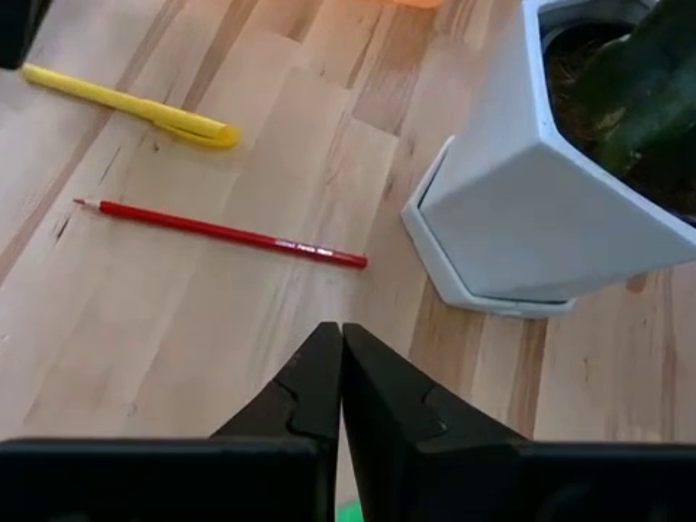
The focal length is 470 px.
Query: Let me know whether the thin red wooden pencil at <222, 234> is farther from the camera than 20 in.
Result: no
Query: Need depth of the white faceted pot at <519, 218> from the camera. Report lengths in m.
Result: 0.223 m
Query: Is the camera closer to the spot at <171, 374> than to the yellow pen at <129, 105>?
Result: yes
